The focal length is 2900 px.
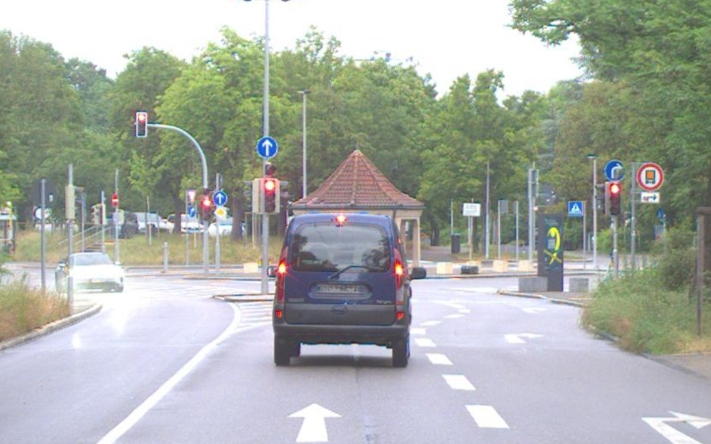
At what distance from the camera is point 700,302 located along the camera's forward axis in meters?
47.3

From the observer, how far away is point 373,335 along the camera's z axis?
3375 centimetres

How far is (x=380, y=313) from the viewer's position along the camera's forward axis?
3387 centimetres

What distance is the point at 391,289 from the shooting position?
111ft

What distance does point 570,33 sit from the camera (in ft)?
148

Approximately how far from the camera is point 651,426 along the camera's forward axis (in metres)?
25.9
